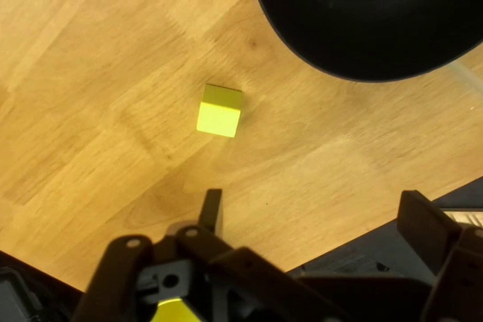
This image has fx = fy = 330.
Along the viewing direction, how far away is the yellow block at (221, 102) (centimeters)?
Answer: 28.4
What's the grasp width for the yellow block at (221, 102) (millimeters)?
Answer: 35
